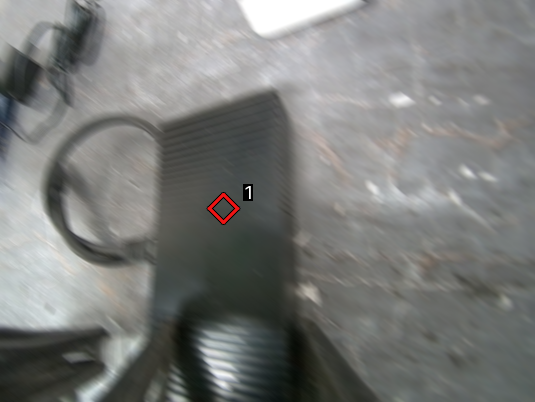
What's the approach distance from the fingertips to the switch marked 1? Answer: 2.3 cm
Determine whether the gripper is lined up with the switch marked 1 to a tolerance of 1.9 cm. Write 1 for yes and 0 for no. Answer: 0
